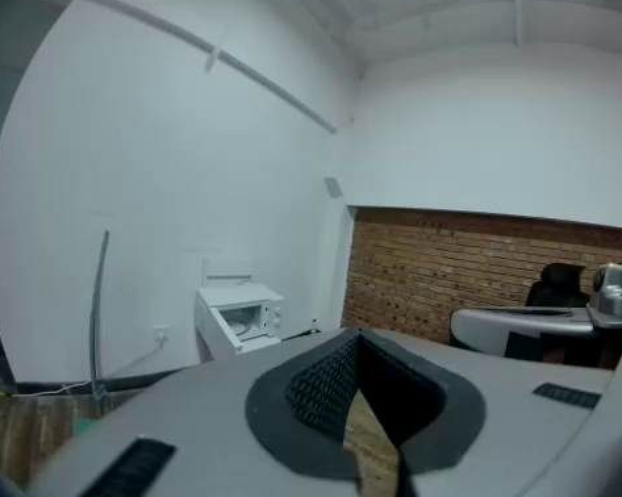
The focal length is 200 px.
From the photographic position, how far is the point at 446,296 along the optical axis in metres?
1.286

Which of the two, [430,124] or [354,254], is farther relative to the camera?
[354,254]

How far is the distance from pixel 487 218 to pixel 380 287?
3.482 feet

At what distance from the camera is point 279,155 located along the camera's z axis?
141.5 cm

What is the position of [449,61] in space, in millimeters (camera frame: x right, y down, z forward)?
(1160, -1719, 1057)

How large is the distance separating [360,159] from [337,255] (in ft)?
3.071

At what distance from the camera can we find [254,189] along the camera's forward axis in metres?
1.346

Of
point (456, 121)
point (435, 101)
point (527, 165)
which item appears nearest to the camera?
point (527, 165)

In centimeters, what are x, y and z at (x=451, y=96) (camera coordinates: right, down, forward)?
(109.5, -125.7, 108.5)

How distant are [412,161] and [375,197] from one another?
0.437 meters

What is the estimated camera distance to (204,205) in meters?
1.148

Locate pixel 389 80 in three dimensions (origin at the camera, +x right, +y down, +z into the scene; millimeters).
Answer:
(716, -1695, 1486)

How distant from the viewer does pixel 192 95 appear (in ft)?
3.031

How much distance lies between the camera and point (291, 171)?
151.5cm

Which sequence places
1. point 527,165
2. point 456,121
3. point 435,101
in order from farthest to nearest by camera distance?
point 435,101 → point 456,121 → point 527,165

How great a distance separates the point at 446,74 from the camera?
1.092 meters

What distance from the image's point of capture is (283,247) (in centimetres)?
159.4

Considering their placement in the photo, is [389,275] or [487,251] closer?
[487,251]

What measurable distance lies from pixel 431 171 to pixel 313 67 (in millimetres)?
1348

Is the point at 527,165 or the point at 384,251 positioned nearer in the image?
the point at 527,165

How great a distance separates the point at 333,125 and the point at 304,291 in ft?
5.097

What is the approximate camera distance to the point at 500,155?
0.885 m

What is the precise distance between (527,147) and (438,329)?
1534mm
